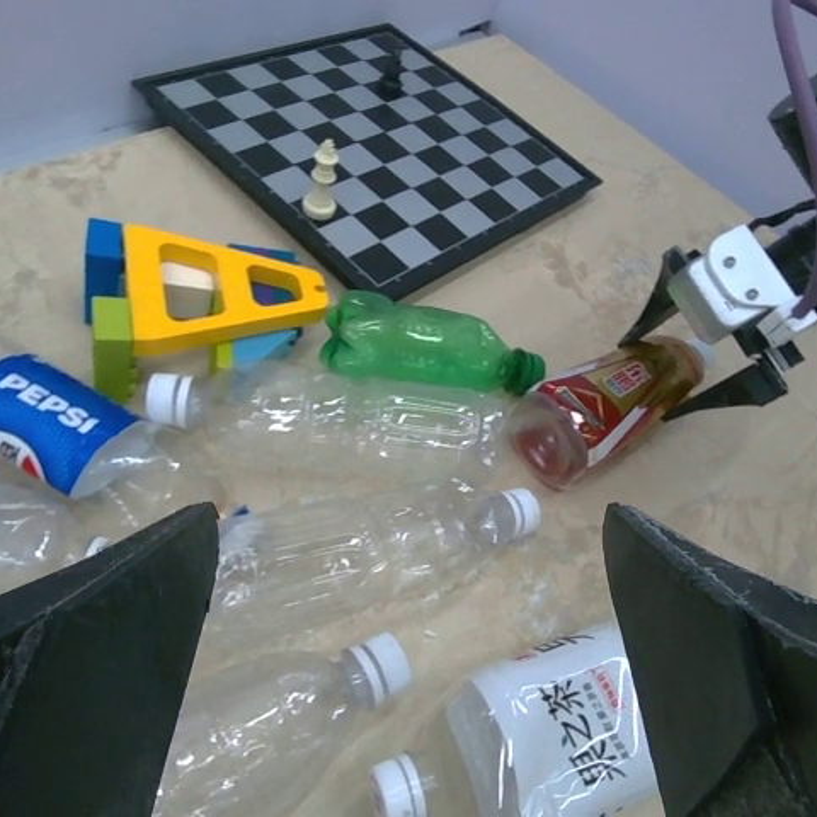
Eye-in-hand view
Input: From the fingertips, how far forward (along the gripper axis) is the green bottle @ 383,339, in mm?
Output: Approximately 238 mm.
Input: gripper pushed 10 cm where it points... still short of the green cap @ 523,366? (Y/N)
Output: Y.
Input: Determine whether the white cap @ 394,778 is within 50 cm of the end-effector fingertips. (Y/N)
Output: Y.
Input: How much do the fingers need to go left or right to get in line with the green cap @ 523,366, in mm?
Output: That's 67 mm to the right.
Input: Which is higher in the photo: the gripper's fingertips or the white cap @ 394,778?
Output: The gripper's fingertips are higher in the photo.
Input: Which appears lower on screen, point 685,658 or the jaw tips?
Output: In the picture, point 685,658 appears lower than the jaw tips.
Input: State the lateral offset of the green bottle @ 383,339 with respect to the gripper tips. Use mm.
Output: Roughly 29 mm to the left for the green bottle @ 383,339.
